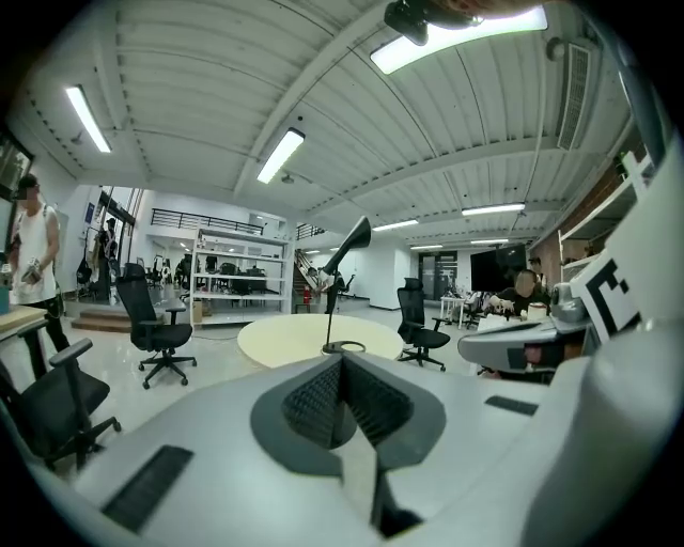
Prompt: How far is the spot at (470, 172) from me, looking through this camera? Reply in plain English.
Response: The photo places the spot at (470, 172) at a depth of 6.5 feet.

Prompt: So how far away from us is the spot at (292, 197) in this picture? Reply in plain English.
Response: The spot at (292, 197) is at a depth of 11.2 feet.

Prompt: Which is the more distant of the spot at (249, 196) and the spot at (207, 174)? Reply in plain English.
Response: Looking at the spot at (249, 196) and the spot at (207, 174), the one further back is the spot at (249, 196).

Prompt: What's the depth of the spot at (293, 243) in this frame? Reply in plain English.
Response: The spot at (293, 243) sits 12.5 feet from the camera.

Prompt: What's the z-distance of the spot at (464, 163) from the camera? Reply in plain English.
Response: The estimated depth of the spot at (464, 163) from the camera is 5.3 feet.

